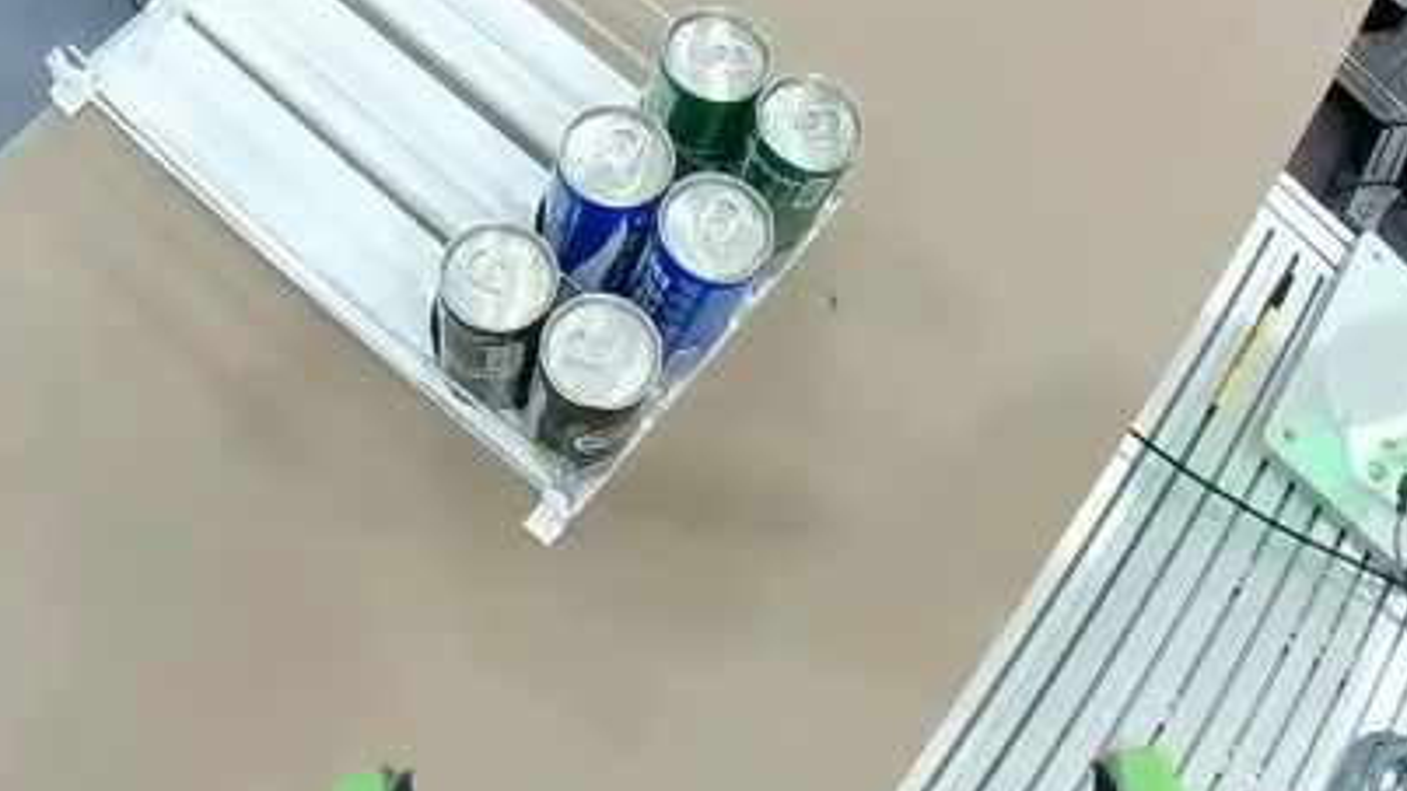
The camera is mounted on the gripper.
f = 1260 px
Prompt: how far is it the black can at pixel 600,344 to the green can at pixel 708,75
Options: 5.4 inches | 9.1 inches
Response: 5.4 inches

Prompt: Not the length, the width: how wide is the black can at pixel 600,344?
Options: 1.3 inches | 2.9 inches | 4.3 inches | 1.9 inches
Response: 1.9 inches

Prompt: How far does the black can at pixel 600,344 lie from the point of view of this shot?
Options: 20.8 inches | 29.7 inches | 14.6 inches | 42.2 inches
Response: 20.8 inches

